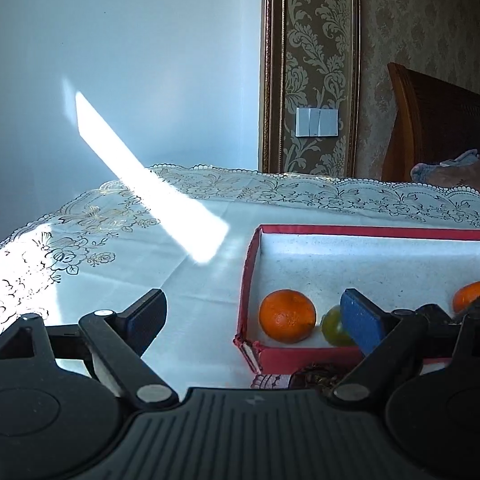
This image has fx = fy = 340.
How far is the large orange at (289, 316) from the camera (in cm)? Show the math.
Real span ≈ 4.4 cm
Opposite edges: (257, 316), (316, 316)
Span in pixels = 316 − 257 = 59 px
Depth = focal length × real span / span in pixels = 340 × 4.4 / 59 = 25.4 cm
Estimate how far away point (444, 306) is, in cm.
28.0
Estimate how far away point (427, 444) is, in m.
0.040
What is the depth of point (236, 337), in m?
0.201
